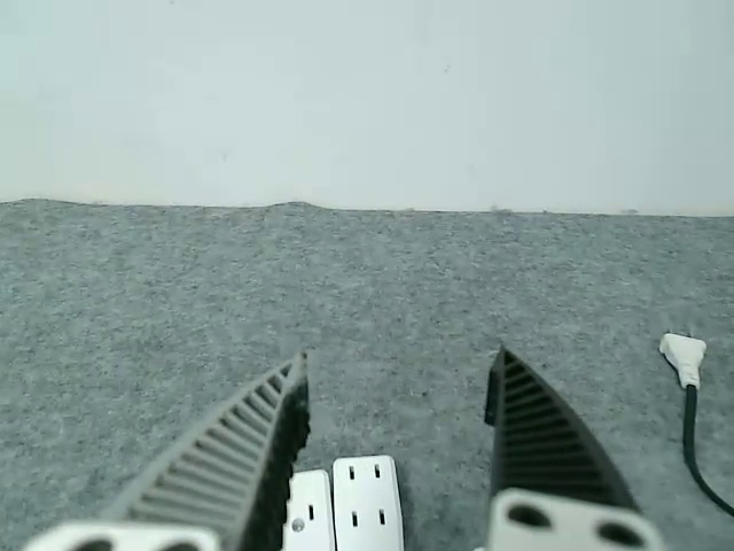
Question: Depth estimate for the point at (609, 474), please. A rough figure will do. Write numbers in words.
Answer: three inches

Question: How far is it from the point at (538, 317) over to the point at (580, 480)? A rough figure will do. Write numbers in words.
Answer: eleven inches

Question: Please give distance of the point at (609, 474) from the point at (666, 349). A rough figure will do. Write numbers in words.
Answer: eleven inches

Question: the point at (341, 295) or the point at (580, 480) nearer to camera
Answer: the point at (580, 480)

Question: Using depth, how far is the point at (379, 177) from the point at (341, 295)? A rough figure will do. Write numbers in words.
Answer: six inches

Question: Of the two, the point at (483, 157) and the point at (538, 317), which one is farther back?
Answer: the point at (483, 157)

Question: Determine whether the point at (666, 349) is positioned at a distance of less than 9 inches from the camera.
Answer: nope

